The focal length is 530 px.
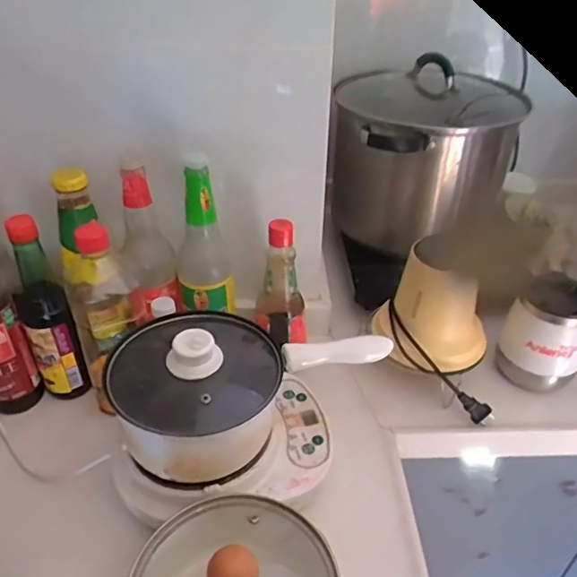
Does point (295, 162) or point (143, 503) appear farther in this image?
point (295, 162)

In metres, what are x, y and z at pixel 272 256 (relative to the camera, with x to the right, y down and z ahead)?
(-0.019, -0.038, 0.638)

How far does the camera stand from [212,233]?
0.635 m

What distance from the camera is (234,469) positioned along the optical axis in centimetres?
50.8

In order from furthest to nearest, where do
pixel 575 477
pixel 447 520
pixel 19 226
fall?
pixel 447 520 > pixel 575 477 > pixel 19 226

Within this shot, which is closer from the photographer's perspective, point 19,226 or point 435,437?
point 19,226

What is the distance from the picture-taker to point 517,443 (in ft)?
2.177

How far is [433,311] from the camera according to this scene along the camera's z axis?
2.409 feet

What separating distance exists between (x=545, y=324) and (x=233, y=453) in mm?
412

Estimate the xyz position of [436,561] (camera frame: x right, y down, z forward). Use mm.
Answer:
(277, 509, 988)

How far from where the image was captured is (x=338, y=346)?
56.3 centimetres

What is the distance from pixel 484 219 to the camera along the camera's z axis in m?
0.874

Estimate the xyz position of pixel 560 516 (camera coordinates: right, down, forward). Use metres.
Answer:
(0.444, 0.372, 0.864)

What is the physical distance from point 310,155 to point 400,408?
1.140 feet

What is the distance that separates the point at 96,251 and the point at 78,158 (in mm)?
163

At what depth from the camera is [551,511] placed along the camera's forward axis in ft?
2.795

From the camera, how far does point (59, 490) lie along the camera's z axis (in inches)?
22.07

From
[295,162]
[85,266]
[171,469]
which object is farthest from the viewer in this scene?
[295,162]

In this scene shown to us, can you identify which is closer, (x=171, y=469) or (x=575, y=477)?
(x=171, y=469)

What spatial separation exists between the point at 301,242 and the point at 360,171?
176 mm

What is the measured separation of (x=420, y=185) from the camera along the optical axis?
80.3 centimetres

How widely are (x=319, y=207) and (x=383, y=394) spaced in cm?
26.1

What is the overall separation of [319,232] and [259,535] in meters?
0.389
